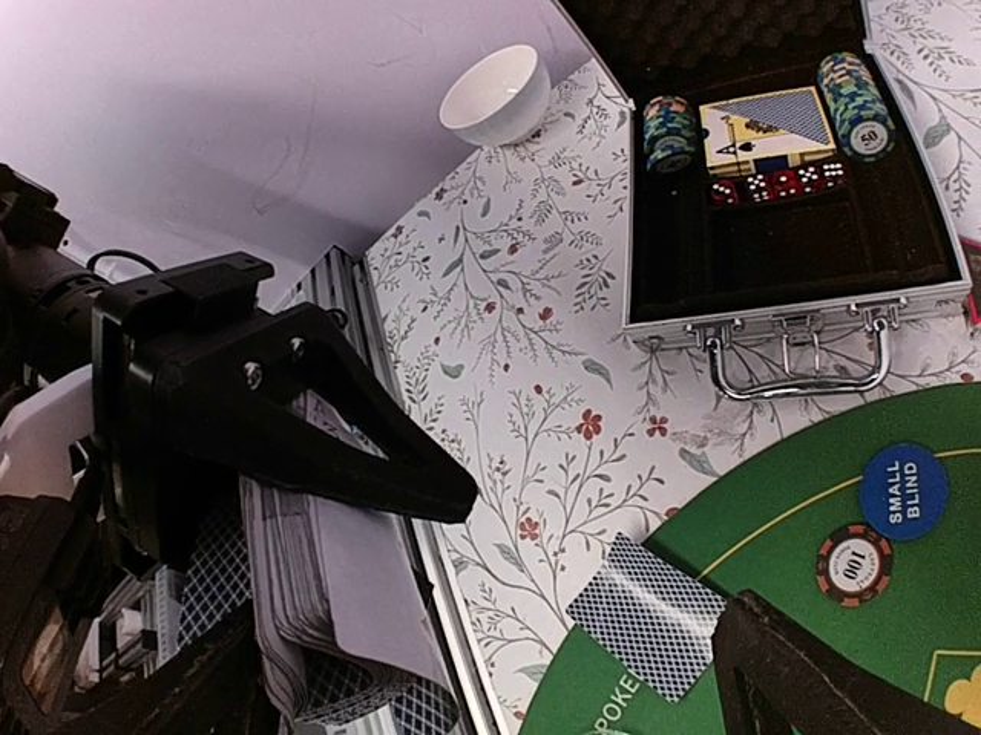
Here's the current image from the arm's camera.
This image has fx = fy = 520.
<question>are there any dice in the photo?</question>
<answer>yes, there's a row of red dice in the open case.</answer>
<question>How much should the claw move across and up or down to aim at the open aluminium case at pixel (920, 284)? (Unit: meters) Reply in plain English.</question>
<answer>The alignment correction needed for the open aluminium case at pixel (920, 284) in the gripper frame is 0.214m right and 0.039m up.</answer>
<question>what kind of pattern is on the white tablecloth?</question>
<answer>flowers and leafy stems</answer>
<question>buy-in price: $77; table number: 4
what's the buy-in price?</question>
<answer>$77</answer>
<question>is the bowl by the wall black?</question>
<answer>no, the bowl is white</answer>
